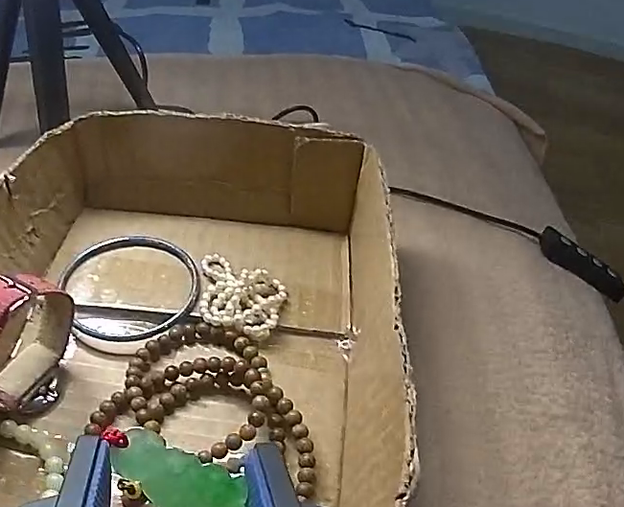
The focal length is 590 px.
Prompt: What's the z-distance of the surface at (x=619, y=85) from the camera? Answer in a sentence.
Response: Measured from the camera, the surface at (x=619, y=85) is 149.0 centimeters away.

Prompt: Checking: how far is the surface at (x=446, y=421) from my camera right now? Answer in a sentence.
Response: The range from the camera to the surface at (x=446, y=421) is 25.4 centimeters.

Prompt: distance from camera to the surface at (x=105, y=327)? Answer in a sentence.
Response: The distance between the lens and the surface at (x=105, y=327) is 26.1 centimeters.

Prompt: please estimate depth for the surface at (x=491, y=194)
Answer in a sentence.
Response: Relative to the camera, the surface at (x=491, y=194) sits at a depth of 39.1 centimeters.

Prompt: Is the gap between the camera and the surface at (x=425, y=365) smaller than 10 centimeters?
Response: nope

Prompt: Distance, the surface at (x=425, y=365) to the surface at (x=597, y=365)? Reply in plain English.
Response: Straight-line distance, the surface at (x=425, y=365) to the surface at (x=597, y=365): 10.7 centimeters.

